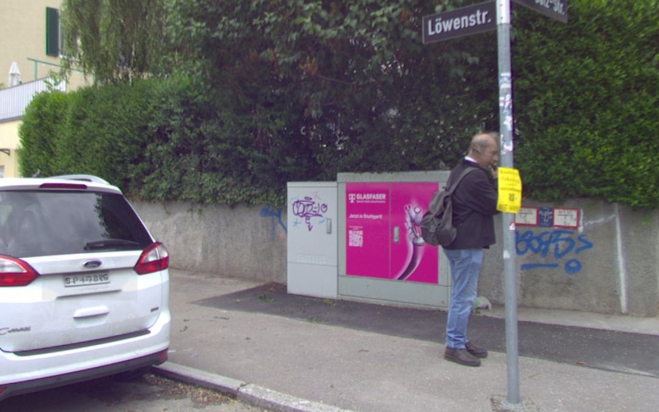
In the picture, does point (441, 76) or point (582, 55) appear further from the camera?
point (441, 76)

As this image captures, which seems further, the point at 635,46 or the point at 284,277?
the point at 284,277

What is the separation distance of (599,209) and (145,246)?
4.59 metres

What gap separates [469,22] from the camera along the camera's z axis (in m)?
4.38

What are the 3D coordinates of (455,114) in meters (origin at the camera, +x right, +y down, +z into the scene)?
(1.34, -0.97, 6.68)

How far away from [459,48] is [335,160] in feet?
6.75

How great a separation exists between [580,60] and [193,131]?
558 centimetres

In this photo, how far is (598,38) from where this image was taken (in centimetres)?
620

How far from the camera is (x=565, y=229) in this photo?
665 cm

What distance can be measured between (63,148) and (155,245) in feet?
28.1

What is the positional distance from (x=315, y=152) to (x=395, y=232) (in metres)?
1.86

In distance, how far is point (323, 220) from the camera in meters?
7.49

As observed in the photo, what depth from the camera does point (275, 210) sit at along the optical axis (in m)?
8.51

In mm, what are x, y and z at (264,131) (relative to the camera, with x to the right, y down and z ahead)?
(-888, -979, 8160)

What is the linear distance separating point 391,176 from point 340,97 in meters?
1.26

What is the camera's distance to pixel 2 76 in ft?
63.9

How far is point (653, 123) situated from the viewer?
6123 mm

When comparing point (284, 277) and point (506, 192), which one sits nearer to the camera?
point (506, 192)

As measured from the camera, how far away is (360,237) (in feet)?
23.6

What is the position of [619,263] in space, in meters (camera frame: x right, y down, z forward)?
(2.86, 0.55, 6.40)

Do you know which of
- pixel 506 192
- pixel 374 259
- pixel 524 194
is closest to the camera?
pixel 524 194

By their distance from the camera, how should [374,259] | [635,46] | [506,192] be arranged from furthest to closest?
1. [374,259]
2. [635,46]
3. [506,192]

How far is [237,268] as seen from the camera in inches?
357
